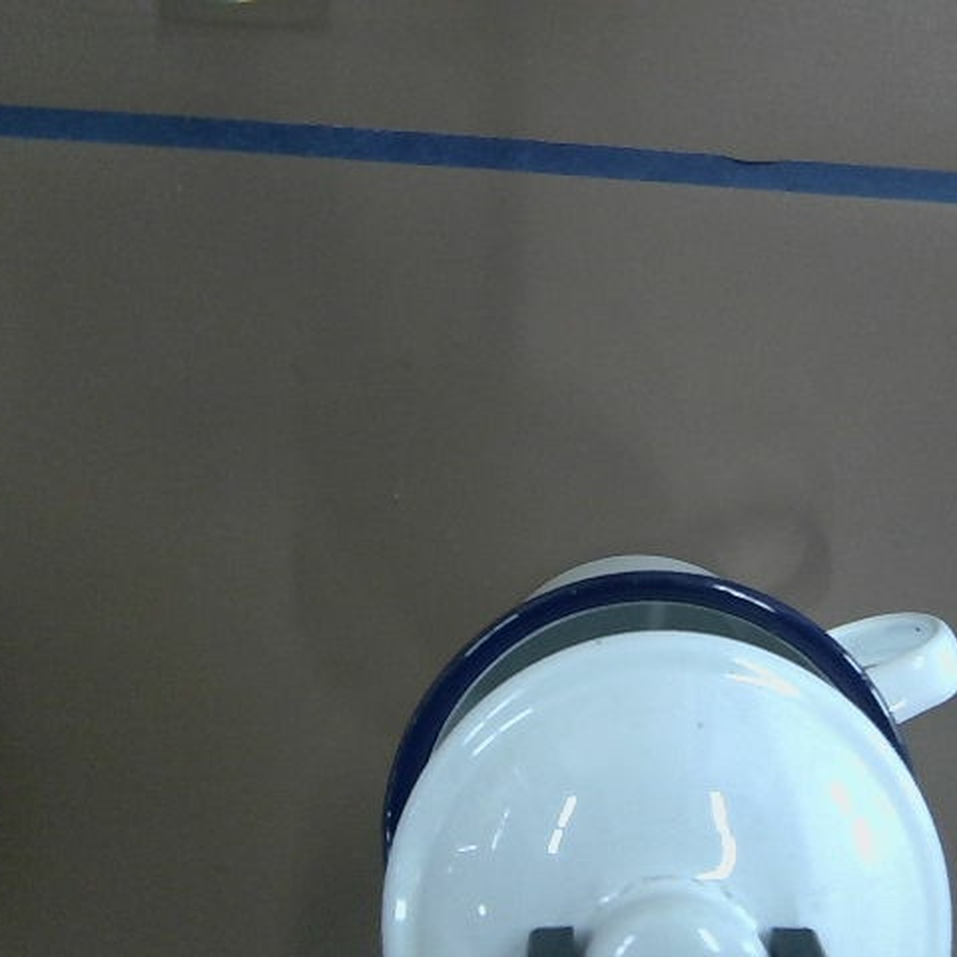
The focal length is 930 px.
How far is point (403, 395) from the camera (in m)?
0.290
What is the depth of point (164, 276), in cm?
28.8
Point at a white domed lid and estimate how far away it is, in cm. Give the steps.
Location: (644, 758)
Edge pixels: (411, 794), (920, 794)
Apparent size = 920 - 411 = 509 px
Actual size ~ 9.1 cm
Depth = focal length * actual size / apparent size = 930 * 9.1 / 509 = 16.6 cm
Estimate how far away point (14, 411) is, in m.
0.289
